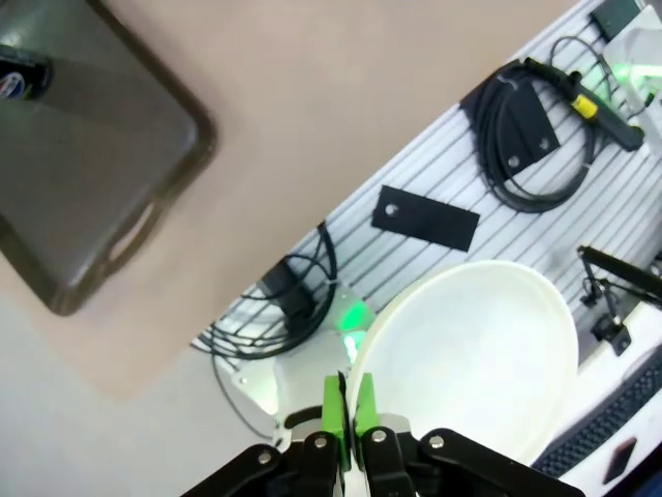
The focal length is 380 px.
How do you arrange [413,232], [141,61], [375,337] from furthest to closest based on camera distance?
1. [413,232]
2. [141,61]
3. [375,337]

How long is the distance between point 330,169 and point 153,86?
187 mm

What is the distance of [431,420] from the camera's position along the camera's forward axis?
0.15 meters

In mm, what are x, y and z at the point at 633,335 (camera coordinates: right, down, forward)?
(578, 147, 515)

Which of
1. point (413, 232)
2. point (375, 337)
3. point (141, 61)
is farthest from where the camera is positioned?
point (413, 232)

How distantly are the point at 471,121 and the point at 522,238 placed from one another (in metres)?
0.19

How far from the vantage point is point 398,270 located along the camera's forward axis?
0.53 meters

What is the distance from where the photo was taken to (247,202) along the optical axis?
351 millimetres

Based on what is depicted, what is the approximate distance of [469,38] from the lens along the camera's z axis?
0.33m

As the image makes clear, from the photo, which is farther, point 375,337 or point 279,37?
point 279,37

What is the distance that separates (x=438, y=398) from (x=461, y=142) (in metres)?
0.39

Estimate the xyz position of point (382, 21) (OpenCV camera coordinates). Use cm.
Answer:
(5.9, -23.4, 32.0)

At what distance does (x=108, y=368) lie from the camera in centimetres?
36.8

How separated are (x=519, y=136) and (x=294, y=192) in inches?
12.04

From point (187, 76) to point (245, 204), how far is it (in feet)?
0.45

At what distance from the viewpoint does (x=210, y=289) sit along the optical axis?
1.199 feet

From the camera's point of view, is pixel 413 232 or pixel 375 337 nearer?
pixel 375 337

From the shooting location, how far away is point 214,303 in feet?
1.21

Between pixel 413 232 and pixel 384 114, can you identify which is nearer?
pixel 384 114

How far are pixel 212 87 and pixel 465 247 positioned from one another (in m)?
0.37

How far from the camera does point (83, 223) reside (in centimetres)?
31.3

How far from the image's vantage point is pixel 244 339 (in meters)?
0.51

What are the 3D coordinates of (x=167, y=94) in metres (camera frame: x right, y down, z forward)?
(-0.141, -0.147, 0.300)
